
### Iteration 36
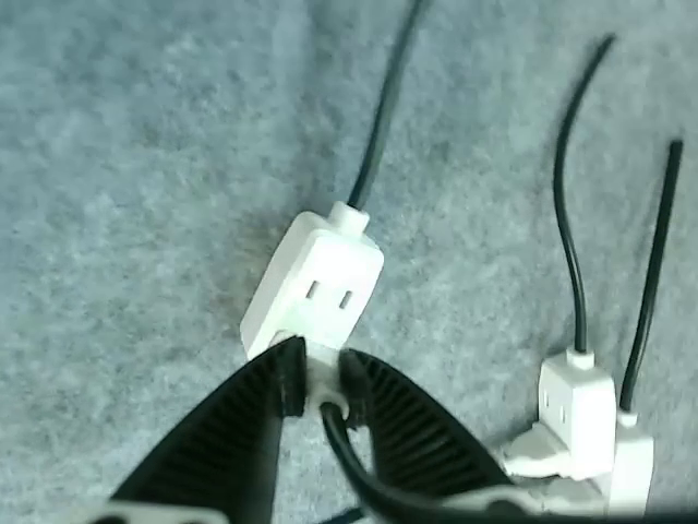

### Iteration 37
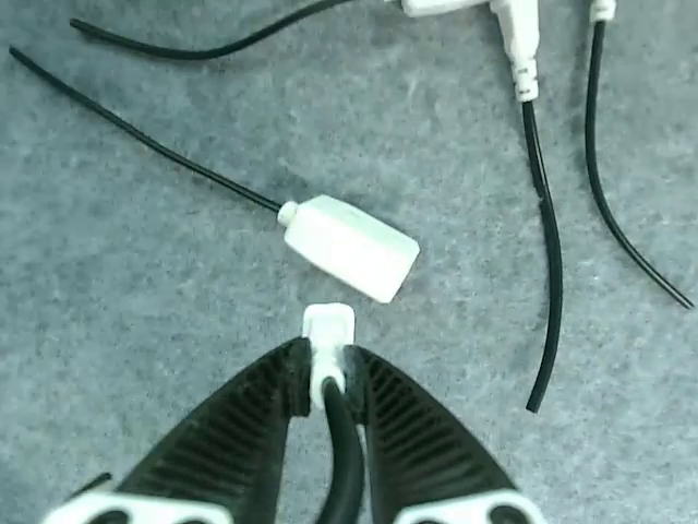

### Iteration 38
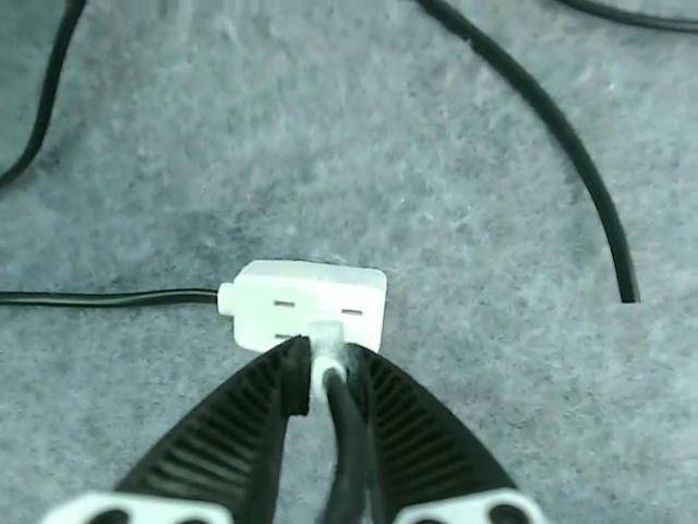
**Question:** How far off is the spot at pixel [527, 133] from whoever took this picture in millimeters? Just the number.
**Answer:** 139

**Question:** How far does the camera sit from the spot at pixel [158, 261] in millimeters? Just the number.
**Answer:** 161

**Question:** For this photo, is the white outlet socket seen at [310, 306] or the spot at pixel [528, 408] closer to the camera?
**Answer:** white outlet socket seen at [310, 306]

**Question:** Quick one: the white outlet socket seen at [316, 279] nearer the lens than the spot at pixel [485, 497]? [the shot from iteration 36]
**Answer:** No.

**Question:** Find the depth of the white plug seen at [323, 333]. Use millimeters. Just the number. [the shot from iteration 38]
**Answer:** 139

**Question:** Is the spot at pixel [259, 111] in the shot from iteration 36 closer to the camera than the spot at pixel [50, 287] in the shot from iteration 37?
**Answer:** Yes.

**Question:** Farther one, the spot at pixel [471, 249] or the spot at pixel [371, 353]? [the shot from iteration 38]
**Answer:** spot at pixel [471, 249]

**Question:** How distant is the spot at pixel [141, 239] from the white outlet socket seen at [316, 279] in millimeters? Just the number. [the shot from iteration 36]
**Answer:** 49

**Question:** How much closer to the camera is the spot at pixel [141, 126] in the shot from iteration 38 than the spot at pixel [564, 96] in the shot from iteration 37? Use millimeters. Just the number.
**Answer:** 48

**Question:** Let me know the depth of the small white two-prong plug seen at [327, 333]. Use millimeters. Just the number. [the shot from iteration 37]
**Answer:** 138

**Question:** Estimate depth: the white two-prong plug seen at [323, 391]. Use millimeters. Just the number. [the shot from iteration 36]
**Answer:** 117

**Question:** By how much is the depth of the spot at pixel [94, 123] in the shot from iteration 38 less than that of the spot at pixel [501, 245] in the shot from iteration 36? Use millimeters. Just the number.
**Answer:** 27

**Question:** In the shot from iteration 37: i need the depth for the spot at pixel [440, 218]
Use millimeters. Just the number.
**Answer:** 207

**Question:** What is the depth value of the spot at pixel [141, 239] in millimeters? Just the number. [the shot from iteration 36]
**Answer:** 135

